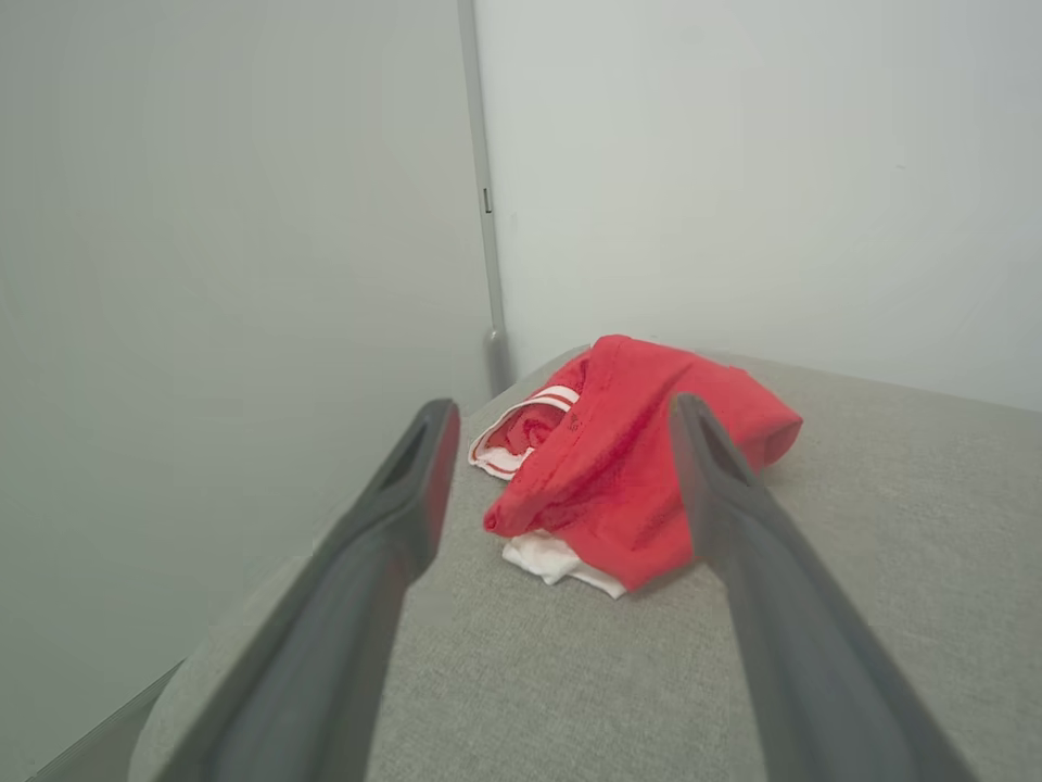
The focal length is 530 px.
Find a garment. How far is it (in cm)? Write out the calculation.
Position in the image: (624, 468)
Endpoints: (523, 567), (707, 359)
Span in pixels = √((707 − 523)² + (567 − 359)²) = 278 px
Real span ≈ 15.7 cm
Distance from the camera = focal length × real span ÷ span in pixels = 530 × 15.7 ÷ 278 = 29.9 cm
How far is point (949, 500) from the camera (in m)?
0.321
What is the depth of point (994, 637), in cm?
23.8
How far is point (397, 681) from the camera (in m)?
0.248
